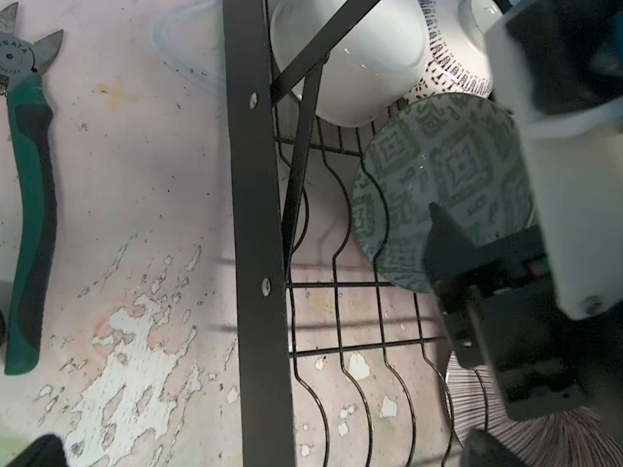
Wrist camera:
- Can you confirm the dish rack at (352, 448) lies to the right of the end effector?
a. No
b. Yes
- b.
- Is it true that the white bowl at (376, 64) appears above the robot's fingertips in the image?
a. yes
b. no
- a.
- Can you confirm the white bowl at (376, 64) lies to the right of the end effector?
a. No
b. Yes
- b.
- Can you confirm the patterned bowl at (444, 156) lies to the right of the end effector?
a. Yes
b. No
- a.
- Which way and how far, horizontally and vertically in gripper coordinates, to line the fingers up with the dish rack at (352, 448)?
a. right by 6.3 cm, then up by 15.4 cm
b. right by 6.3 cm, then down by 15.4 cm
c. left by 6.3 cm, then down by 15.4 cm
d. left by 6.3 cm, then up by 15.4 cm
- b.
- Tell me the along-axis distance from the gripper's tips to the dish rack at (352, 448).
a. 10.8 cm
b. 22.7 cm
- a.
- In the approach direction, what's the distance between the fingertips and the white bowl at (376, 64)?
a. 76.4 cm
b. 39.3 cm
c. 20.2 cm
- c.
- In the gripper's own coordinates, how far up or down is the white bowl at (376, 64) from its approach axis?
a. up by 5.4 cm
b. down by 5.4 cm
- a.
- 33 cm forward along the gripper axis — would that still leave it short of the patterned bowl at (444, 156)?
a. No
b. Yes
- a.
